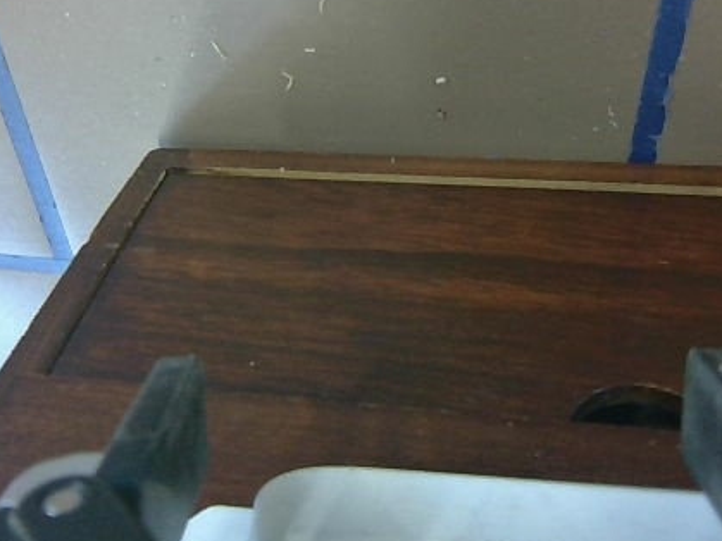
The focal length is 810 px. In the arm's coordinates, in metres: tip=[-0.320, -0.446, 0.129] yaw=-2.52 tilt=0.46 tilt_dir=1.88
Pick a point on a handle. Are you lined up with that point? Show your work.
Handle: pixel (510, 519)
Spot straight below the gripper: (487, 41)
Gap right in the picture ≈ 0.016 m
Gap up in the picture ≈ -0.039 m
Picture right, in the arm's axes = (cos(yaw), sin(yaw)) = (cos(-2.52), sin(-2.52)) = (-0.813, -0.582)
Picture up, in the arm's axes = (-sin(yaw), cos(yaw)) = (0.582, -0.813)
Move = gap right × picture right + gap up × picture up = 0.016 × (-0.813, -0.582) + (-0.039) × (0.582, -0.813) = (-0.036, 0.022) m
Goal = tip + move = (-0.320, -0.446) + (-0.036, 0.022) = (-0.356, -0.424) m
Length of the move = √((-0.036)² + 0.022²) = 0.042 m
Lined up (within 0.02 m)? 0.042 ≥ 0.02, so no
